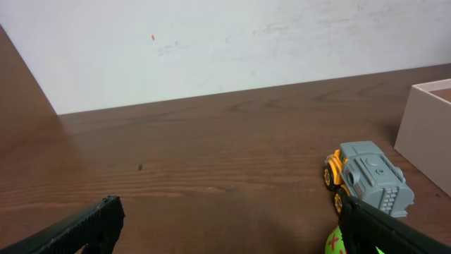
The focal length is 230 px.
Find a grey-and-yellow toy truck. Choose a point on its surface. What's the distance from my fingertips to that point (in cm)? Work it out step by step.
Where the fingertips would meet: pixel (225, 208), depth ≈ 9.5 cm
Grey-and-yellow toy truck: pixel (362, 176), depth ≈ 22.7 cm
Ahead = object depth − fingertip depth = 22.7 − 9.5 = 13.2 cm
Right of the fingertips ≈ 13.6 cm
Down from the fingertips ≈ 1.5 cm
Straight-line distance = √(ahead² + right² + down²) = √(13.2² + 13.6² + 1.5²) = 19.0 cm
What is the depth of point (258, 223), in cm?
27.2
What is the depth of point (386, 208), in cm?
22.0
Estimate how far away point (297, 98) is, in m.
0.524
